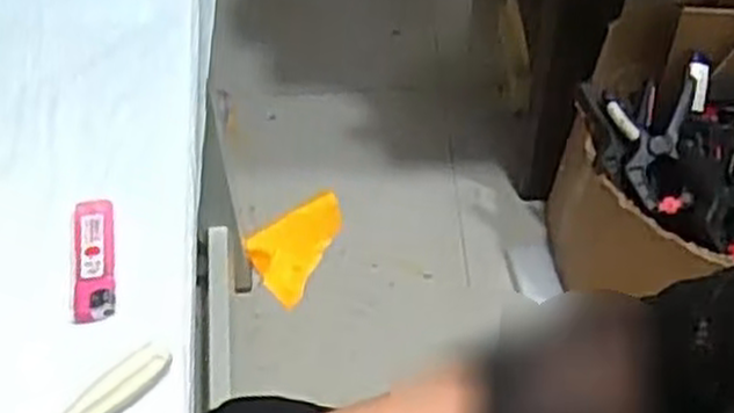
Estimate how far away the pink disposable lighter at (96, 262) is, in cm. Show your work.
Edges: (94, 200), (94, 322)
Real span ≈ 6.8 cm
Span in pixels = 322 - 200 = 122 px
Focal length ≈ 930 px
Distance from the camera = focal length · real span / span in pixels = 930 · 6.8 / 122 = 51.8 cm
